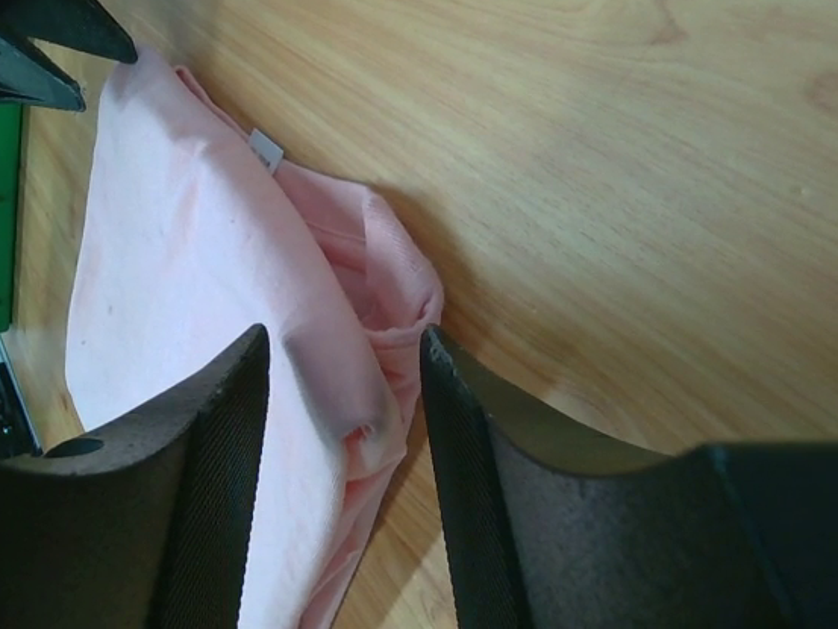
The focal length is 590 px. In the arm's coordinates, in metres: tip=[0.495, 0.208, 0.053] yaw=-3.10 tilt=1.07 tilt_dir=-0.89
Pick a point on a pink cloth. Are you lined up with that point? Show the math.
Pink cloth: pixel (206, 246)
Spot straight below the gripper: (345, 342)
Gap right in the picture ≈ -0.077 m
Gap up in the picture ≈ 0.021 m
Picture right, in the arm's axes = (cos(yaw), sin(yaw)) = (cos(-3.10), sin(-3.10)) = (-0.999, -0.042)
Picture up, in the arm's axes = (-sin(yaw), cos(yaw)) = (0.042, -0.999)
Move = gap right × picture right + gap up × picture up = -0.077 × (-0.999, -0.042) + 0.021 × (0.042, -0.999) = (0.078, -0.018) m
Target = tip + move = (0.495, 0.208) + (0.078, -0.018) = (0.573, 0.190) m
Distance to move = √(0.078² + (-0.018)²) = 0.080 m
Lined up (within 0.02 m)? 0.080 ≥ 0.02, so no
